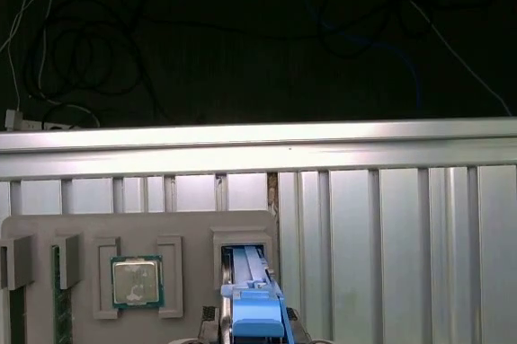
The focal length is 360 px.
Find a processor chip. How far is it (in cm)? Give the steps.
Pixel: (136, 275)
Edges: (135, 256), (138, 307)
Size in the image = √((138 - 135)² + (307 - 256)²) = 51 px
Physical size ≈ 3.7 cm
Distance = focal length · physical size / size in the image = 360 · 3.7 / 51 = 26.1 cm
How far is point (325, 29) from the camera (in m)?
1.12
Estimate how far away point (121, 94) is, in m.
1.10
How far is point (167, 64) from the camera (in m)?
1.10
